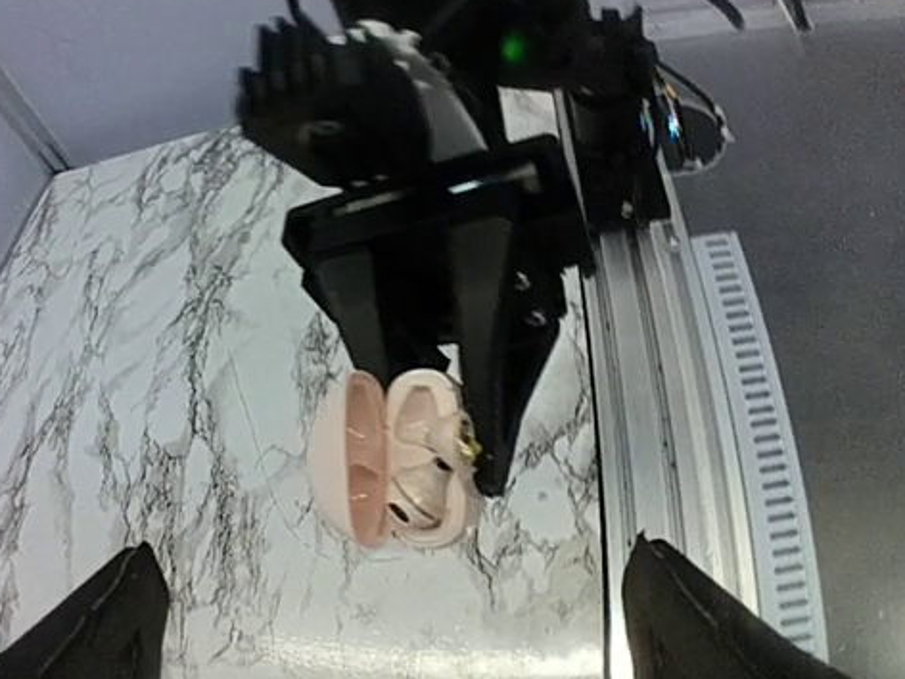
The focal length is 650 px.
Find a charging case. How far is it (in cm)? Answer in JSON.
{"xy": [390, 455], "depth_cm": 16.5}
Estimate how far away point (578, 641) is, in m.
0.312
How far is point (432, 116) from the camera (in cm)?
19.5
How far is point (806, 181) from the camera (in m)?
0.457
